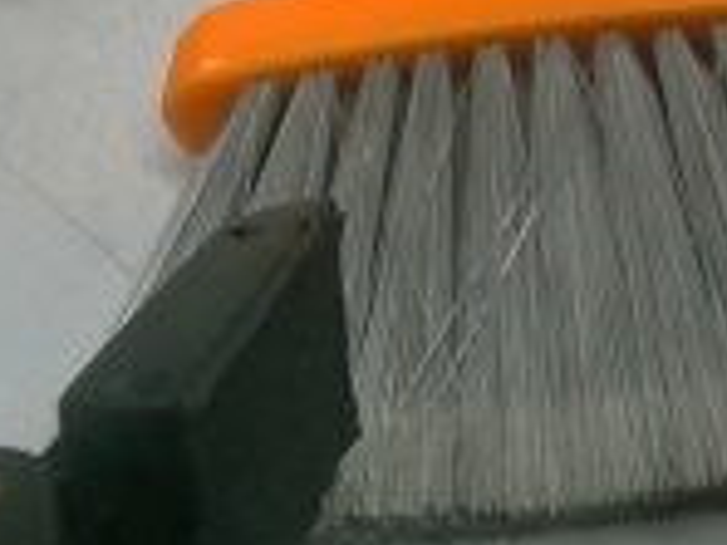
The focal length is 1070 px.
The range from the camera to the brush at (631,149) is fourteen centimetres.
The actual distance between the spot at pixel (439,243) and the brush at (631,149) is close to three centimetres.
From where the picture was taken, the spot at pixel (616,287) is about thirteen centimetres away.
In this image, the depth of the spot at pixel (665,306) is roughly thirteen centimetres.
The distance between the lens and the spot at pixel (12,56) is eighteen centimetres.
The real-world distance between the spot at pixel (665,306) and the spot at pixel (444,365) is approximately three centimetres.
Looking through the camera, the spot at pixel (444,365) is about twelve centimetres away.
